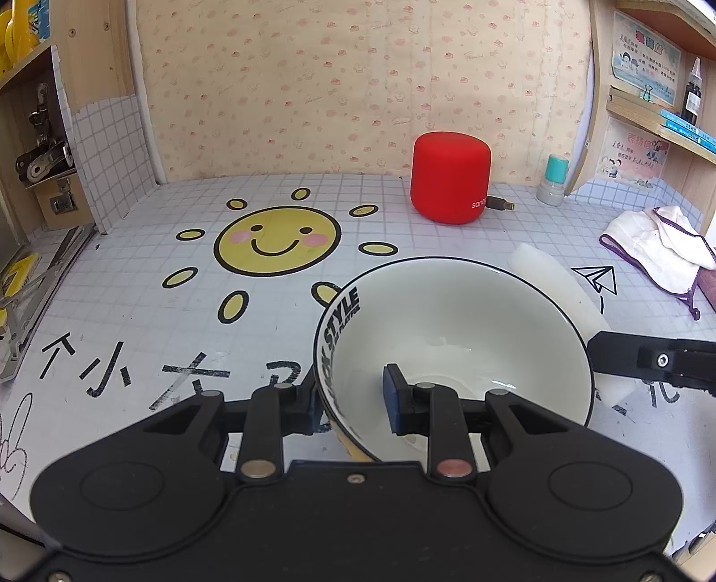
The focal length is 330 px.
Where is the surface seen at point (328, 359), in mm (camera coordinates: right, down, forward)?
(-10, 25, 126)

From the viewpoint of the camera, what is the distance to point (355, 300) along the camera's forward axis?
147 mm

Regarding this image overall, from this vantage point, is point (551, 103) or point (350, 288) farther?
point (551, 103)

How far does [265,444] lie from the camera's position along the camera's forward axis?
68 mm

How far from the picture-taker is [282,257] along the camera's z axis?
277 millimetres

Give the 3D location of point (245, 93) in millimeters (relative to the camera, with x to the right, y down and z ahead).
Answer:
(-136, -248, 343)

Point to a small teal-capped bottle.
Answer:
[554, 179]

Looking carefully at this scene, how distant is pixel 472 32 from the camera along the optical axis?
276mm

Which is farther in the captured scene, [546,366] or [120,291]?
[120,291]

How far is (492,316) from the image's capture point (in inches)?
6.03

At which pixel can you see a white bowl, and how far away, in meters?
(452, 331), 0.163 meters

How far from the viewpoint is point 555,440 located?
0.199ft

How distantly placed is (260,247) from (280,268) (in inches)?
1.58

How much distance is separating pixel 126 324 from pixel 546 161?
0.514m

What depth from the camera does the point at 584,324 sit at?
0.423 feet

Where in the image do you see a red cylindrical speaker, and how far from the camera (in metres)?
(450,177), 0.281 metres

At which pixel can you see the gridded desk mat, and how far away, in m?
(179, 314), 0.225 m

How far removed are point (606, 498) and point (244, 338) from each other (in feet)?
0.685

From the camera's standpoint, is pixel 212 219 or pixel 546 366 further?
pixel 212 219

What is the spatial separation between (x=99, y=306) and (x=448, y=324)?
280 mm

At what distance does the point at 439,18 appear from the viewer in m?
0.269
